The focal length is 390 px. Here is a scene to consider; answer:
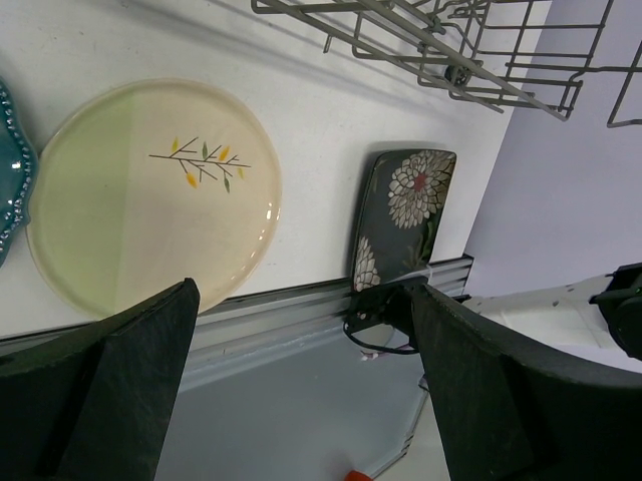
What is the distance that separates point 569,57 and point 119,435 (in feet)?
2.777

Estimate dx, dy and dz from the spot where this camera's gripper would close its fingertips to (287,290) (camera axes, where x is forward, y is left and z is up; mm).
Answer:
(323, 33, -39)

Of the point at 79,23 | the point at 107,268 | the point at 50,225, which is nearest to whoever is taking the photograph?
the point at 79,23

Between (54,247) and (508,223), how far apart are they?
0.758 meters

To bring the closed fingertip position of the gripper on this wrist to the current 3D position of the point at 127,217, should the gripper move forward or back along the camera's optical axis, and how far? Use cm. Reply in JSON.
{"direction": "forward", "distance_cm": 15.4}

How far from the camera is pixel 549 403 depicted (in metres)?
0.061

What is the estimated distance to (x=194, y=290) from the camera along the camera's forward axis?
0.150 meters

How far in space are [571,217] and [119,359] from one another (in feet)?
2.593

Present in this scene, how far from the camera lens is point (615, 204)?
65.2cm

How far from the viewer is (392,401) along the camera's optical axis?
0.830 metres

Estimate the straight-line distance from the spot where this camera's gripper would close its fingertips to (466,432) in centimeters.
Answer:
7.4

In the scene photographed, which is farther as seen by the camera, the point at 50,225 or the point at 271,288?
the point at 271,288

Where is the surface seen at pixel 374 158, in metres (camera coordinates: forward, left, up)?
(0.492, -0.069, 0.106)

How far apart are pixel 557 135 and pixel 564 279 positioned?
0.262 meters

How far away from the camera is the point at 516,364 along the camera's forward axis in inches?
2.90

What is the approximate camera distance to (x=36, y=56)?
0.774 feet

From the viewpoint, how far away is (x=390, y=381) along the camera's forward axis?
2.565ft

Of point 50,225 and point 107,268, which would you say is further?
point 107,268

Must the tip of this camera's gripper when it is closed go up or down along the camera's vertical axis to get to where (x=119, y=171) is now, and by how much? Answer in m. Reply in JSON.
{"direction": "up", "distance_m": 0.070}

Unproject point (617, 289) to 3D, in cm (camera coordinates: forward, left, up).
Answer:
(36.4, -28.0, -4.3)

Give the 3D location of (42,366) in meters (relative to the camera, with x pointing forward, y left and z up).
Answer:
(0.071, 0.051, -0.023)

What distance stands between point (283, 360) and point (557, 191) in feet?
1.892

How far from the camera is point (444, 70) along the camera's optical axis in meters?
0.516

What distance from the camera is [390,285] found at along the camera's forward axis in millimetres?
609

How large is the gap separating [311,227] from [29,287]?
0.900 feet

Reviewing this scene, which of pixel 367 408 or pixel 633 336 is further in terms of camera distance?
pixel 367 408

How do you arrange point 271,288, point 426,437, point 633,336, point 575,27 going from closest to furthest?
point 633,336 < point 271,288 < point 575,27 < point 426,437
